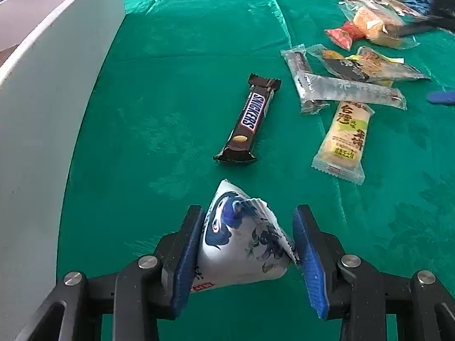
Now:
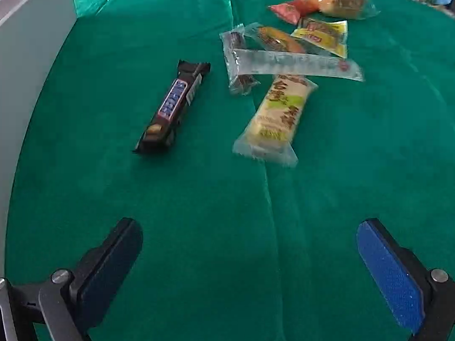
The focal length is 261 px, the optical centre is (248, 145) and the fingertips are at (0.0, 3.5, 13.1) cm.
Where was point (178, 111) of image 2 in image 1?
[258, 124]
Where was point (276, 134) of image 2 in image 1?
[349, 154]
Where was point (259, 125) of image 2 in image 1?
[334, 144]
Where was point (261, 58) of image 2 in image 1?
[331, 85]
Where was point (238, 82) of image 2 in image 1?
[309, 102]
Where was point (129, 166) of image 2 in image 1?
[209, 172]
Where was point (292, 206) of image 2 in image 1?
[362, 219]
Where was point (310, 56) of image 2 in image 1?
[369, 86]
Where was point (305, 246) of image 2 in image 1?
[374, 255]
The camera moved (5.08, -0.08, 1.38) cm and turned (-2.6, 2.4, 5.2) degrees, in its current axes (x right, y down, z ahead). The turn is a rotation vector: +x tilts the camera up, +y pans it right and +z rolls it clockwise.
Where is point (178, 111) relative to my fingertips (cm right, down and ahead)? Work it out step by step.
In image 1: (258, 124)
Lens distortion: small
Corrected for the turn = (258, 124) rotated by (2.6, -2.4, -5.2) degrees = (245, 112)
Shift in x = 245 - 178 = 67 px
Pixels from centre = 245 - 248 = -3 px
Depth = (focal length · move right - pixels from centre · move ahead) / shift = (261 · 5.08 - (-3) · 1.38) / 67 = (1325.88 - (-4.14)) / 67 = 1330.02 / 67 = 19.9 cm
Right of the camera ≈ -5.5 cm
Down from the camera ≈ -2.7 cm
From the fingertips = (right, down, depth) - fingertips = (-5.5, -2.7, 19.9) - (0.0, 3.5, 13.1) = (-5.5, -6.2, 6.8) cm
Between the fingers? no
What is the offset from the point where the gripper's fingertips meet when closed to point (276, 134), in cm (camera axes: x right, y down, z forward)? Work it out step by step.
In image 1: (349, 154)
Lens distortion: too large to triangulate
Depth by eye ≈ 18.1 cm
Right of the camera = (x - centre x) · depth / focal length = (276 - 248) · 18.1 / 261 = 1.9 cm
Down from the camera = (y - centre y) · depth / focal length = (134 - 145) · 18.1 / 261 = -0.8 cm
From the fingertips = (right, down, depth) - fingertips = (1.9, -0.8, 18.1) - (0.0, 3.5, 13.1) = (1.9, -4.3, 5.0) cm
Between the fingers? no
